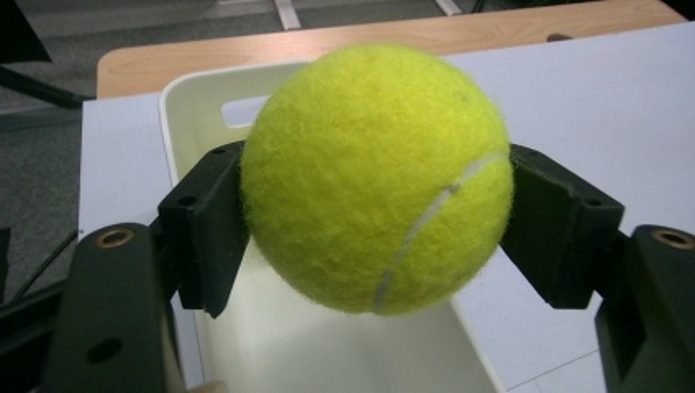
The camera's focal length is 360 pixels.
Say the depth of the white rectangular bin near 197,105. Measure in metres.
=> 0.208 m.
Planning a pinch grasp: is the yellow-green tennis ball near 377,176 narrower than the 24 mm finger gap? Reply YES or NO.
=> NO.
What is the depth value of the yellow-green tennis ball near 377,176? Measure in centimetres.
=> 5.8 cm.
